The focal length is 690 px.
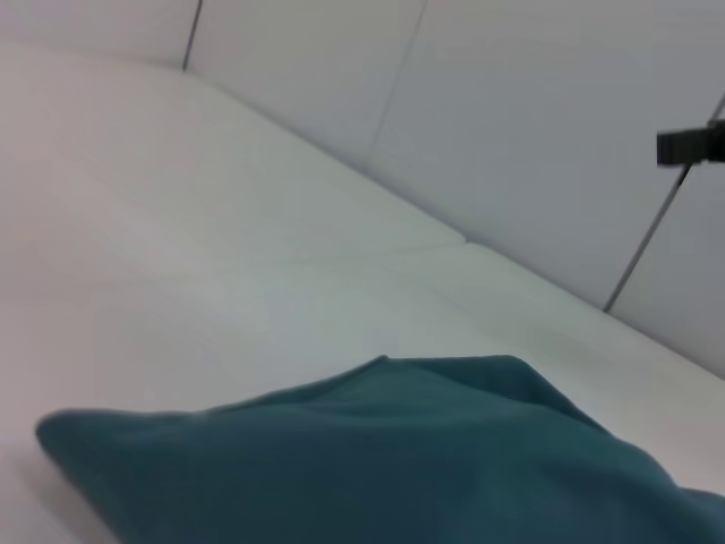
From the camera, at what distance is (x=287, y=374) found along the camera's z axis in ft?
1.397

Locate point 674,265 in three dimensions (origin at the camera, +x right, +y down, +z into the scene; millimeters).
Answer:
(336, -11, 733)

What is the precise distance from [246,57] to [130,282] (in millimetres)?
691

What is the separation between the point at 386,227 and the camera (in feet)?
2.560

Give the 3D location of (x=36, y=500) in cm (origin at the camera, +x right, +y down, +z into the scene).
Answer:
(-12.6, 8.9, 27.7)

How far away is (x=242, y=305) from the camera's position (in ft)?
1.597

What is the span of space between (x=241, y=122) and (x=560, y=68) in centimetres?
42.8

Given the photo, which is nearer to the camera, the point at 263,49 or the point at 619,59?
the point at 619,59

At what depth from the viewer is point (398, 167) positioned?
92.9cm

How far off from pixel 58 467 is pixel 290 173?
58.6 centimetres

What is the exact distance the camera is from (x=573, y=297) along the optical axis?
79.1 centimetres

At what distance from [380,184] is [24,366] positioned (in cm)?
65.3

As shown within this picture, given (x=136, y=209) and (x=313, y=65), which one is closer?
(x=136, y=209)

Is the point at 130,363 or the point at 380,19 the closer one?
the point at 130,363

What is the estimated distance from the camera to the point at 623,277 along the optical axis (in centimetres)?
76.5

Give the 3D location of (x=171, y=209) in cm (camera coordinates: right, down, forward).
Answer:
(-15.9, -5.8, 60.0)

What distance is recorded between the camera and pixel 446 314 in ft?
1.994

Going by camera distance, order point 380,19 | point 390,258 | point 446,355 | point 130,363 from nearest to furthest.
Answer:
point 130,363 < point 446,355 < point 390,258 < point 380,19

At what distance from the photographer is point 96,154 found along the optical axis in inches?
25.70

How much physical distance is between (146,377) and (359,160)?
2.102ft

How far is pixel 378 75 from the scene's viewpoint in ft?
3.053

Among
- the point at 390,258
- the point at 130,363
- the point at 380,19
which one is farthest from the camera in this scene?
the point at 380,19

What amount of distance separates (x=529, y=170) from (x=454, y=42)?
0.622 feet
